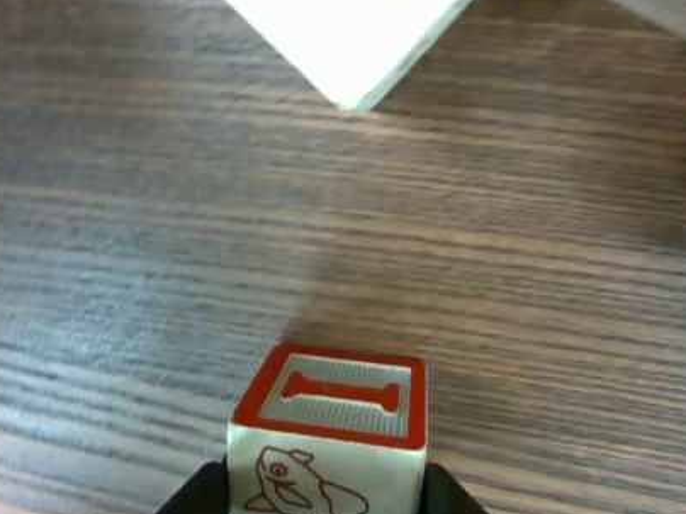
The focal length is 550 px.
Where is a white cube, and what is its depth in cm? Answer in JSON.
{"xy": [326, 430], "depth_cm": 8.5}
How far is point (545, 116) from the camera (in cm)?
8.7
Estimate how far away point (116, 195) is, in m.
0.105
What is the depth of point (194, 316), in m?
0.110
